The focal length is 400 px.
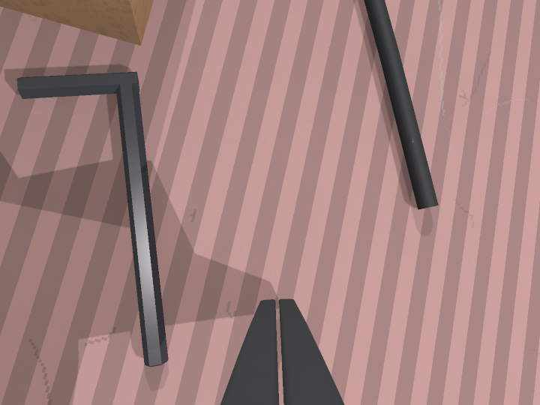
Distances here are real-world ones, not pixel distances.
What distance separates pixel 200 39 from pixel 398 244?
0.087m

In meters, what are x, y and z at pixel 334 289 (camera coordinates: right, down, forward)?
(0.019, 0.026, 0.118)

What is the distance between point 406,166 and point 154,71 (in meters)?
0.083

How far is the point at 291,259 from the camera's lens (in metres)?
0.116

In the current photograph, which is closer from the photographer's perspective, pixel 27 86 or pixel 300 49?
pixel 27 86

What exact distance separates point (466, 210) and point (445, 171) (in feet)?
0.048

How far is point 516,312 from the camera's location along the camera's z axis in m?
0.128

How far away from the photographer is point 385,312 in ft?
0.392

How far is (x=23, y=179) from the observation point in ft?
0.347

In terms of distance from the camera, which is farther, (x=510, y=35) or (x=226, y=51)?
(x=510, y=35)

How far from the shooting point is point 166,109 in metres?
0.115

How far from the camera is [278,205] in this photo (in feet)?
0.386

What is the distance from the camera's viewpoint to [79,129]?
0.110 m

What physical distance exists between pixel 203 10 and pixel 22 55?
5.3 cm

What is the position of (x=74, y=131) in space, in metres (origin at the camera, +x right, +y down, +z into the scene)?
(-0.054, -0.020, 0.110)

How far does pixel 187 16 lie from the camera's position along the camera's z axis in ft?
0.394
